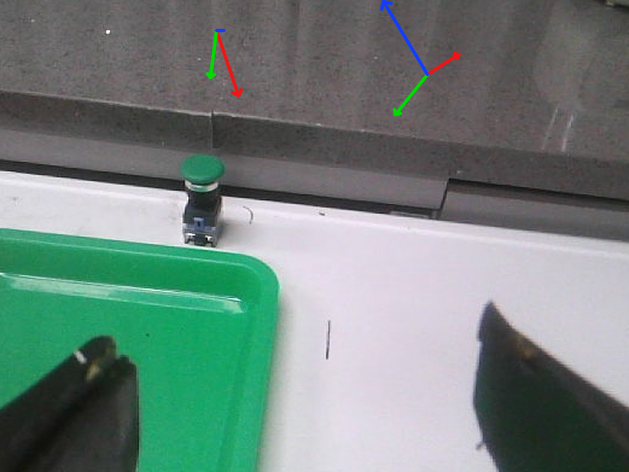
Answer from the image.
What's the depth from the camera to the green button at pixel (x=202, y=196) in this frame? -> about 500mm
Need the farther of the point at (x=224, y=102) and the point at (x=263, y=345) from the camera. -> the point at (x=224, y=102)
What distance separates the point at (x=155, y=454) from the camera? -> about 376mm
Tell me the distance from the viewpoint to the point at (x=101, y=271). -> about 475mm
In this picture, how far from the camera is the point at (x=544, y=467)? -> about 91mm
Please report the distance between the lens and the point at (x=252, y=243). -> about 542mm
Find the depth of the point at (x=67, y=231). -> about 530mm
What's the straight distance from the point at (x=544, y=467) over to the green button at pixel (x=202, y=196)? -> about 435mm
